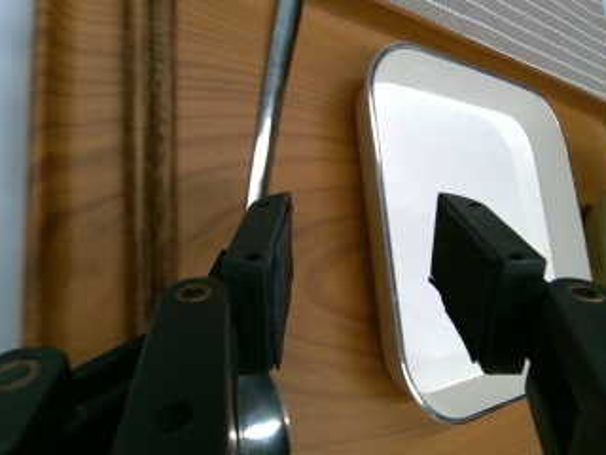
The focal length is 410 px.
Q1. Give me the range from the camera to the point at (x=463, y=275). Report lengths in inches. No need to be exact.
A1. 3 in.

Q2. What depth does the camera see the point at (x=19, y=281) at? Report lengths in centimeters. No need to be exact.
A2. 11 cm.

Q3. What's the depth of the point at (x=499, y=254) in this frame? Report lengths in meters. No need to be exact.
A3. 0.07 m.

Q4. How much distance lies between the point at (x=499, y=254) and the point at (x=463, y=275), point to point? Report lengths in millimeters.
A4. 14 mm.

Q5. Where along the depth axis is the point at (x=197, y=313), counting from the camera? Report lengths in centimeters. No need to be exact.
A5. 7 cm.

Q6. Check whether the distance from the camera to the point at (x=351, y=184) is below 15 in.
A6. Yes.

